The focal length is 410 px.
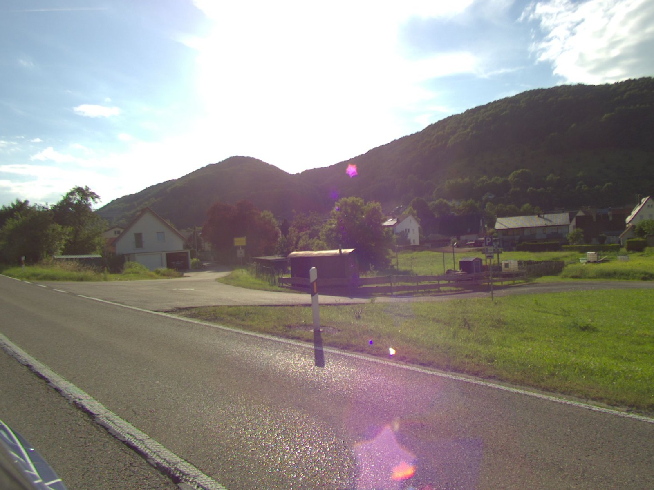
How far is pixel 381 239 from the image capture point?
4737 cm

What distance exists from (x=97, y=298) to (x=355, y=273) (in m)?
12.1

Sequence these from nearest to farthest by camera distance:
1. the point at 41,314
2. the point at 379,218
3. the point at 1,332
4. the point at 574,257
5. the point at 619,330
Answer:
the point at 1,332 → the point at 619,330 → the point at 41,314 → the point at 379,218 → the point at 574,257

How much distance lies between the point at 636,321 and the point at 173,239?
56.1 metres

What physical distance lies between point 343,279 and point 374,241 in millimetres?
28889

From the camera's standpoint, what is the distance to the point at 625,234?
76255mm

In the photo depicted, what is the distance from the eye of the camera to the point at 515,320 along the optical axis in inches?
410

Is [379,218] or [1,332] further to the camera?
[379,218]

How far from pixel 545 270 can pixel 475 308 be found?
31.5 metres

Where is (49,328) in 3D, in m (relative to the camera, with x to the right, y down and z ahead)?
(-5.27, 1.55, 8.00)

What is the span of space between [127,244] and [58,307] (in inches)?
1922

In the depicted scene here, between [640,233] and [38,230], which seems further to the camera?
[640,233]

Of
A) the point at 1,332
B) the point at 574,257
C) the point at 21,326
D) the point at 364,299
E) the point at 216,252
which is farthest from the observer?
the point at 216,252

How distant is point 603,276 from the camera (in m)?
32.0

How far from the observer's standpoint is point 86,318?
9.01m

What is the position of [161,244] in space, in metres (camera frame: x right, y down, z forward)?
(-22.75, -0.06, 57.25)

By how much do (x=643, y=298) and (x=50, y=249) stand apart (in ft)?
132

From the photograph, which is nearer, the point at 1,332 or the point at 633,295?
the point at 1,332

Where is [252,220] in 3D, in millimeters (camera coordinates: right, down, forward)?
(-11303, -3659, 63073)

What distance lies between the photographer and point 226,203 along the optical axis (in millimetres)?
65707

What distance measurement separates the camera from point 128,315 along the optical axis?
936cm

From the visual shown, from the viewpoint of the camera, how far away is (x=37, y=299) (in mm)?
12748

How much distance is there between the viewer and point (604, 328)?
907 centimetres
